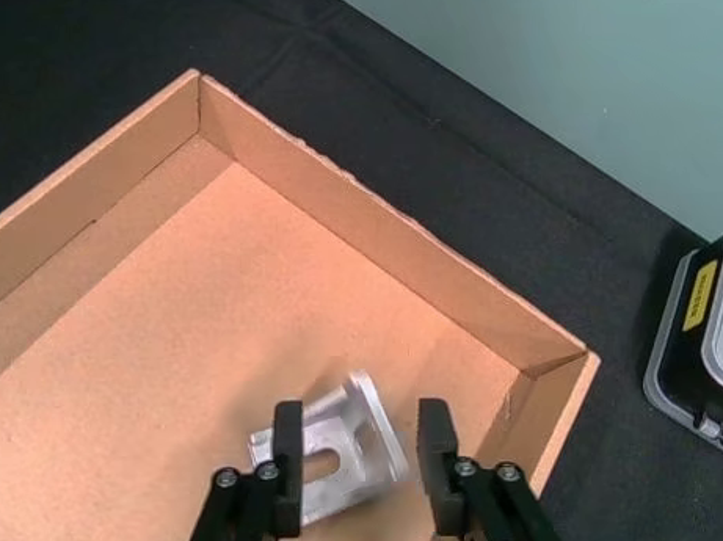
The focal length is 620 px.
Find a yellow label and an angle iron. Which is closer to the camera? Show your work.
Yellow label: pixel (701, 295), depth ≈ 26.9 cm
Angle iron: pixel (347, 457), depth ≈ 22.4 cm
Comparison: 22.4 < 26.9
Closer to the camera: angle iron
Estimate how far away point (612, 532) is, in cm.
23.8
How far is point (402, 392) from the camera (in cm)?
25.0
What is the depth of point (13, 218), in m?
0.21
